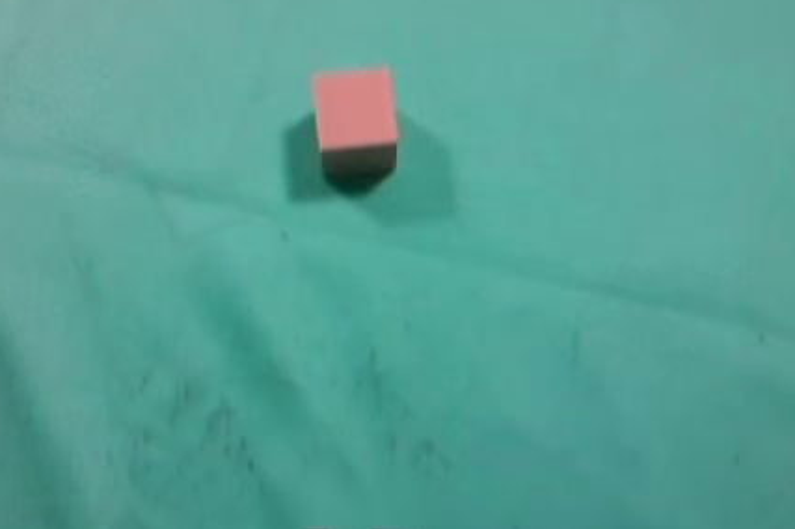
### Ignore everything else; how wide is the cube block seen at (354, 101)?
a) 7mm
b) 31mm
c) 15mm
b

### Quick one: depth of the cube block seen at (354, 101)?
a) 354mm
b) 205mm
a

